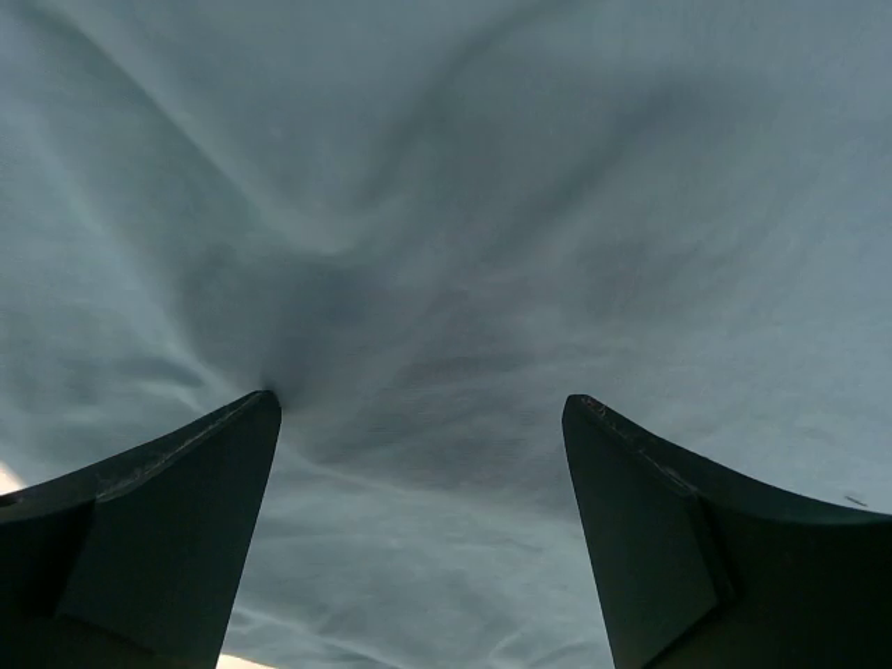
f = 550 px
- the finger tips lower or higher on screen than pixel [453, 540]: higher
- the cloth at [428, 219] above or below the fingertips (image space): above
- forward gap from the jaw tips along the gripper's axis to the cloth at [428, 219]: 2 inches
